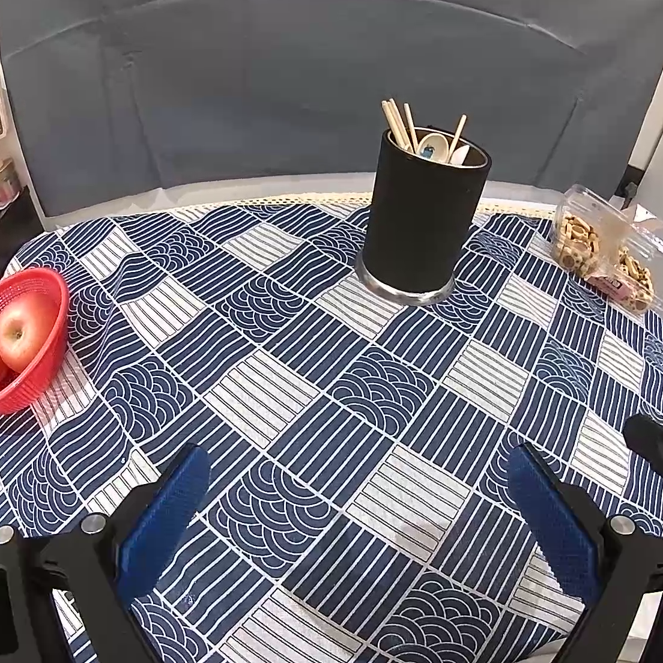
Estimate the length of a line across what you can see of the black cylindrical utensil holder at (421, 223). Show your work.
Physical size ≈ 9.9 cm
Edges: (370, 208), (468, 229)
Size in pixels = √((468 - 370)² + (229 - 208)²) = 100 px
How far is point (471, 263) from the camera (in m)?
0.456
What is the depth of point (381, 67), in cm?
42.0
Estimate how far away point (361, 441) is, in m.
0.292
